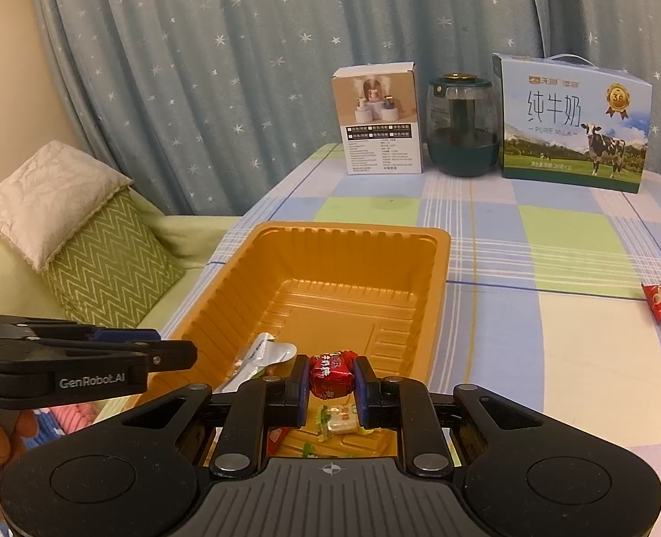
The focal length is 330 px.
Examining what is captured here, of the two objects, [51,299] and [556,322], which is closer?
[556,322]

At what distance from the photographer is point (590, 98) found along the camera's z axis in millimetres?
354

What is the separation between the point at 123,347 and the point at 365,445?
0.184 metres

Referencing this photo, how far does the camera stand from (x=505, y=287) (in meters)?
0.325

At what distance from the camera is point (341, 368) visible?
0.133 metres

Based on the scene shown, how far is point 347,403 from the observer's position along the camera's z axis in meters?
0.262

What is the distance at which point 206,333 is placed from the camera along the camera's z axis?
0.294 metres

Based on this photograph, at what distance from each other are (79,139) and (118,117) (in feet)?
0.927

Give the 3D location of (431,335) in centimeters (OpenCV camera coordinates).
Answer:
(7.0, 4.6, 22.5)

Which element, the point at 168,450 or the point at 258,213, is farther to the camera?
the point at 258,213

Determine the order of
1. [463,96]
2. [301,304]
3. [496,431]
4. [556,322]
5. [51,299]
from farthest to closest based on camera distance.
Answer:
[51,299]
[463,96]
[301,304]
[556,322]
[496,431]

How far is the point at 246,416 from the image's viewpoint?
72 mm

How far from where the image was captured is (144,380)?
14.1 cm

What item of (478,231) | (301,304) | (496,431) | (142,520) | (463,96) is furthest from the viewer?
(463,96)

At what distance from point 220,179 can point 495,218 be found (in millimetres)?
900

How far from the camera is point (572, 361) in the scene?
239mm

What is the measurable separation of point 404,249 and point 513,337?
0.449 feet

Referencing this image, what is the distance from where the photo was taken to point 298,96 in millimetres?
760

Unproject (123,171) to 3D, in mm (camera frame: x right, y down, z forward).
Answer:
(-796, -383, 1094)

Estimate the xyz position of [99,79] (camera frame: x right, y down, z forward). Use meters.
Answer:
(-0.802, -0.672, 0.837)

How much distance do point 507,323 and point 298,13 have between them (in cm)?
74.7

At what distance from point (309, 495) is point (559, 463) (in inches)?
1.92

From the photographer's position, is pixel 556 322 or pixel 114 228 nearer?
pixel 556 322
